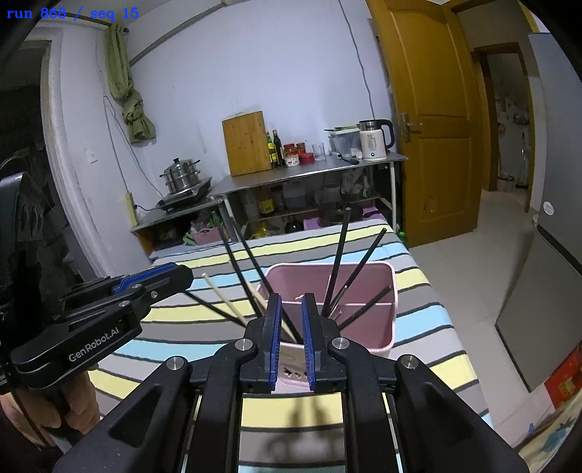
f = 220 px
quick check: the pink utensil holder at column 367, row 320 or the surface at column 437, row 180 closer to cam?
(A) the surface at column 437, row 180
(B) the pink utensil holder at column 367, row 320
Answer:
(B)
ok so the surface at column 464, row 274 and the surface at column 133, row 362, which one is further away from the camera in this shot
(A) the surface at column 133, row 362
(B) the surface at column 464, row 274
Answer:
(B)
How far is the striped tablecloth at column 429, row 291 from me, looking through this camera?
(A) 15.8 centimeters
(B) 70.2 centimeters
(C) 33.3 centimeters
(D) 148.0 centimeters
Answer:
(C)
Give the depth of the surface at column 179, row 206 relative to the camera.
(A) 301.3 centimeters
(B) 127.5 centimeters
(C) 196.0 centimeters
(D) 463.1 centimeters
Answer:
(B)
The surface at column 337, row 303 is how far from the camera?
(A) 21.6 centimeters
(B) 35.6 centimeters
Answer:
(A)
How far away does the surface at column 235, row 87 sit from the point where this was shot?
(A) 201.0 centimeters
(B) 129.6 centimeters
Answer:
(B)
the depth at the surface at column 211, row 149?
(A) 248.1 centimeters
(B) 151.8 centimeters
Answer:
(B)
